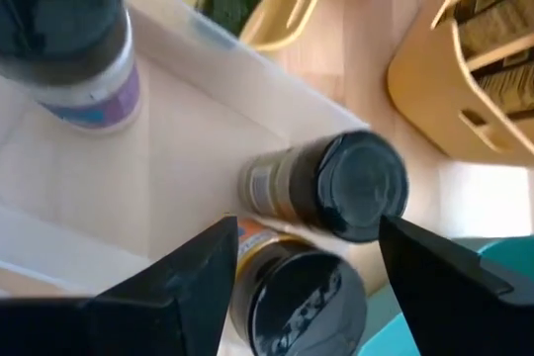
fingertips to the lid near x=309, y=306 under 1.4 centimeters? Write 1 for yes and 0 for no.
0
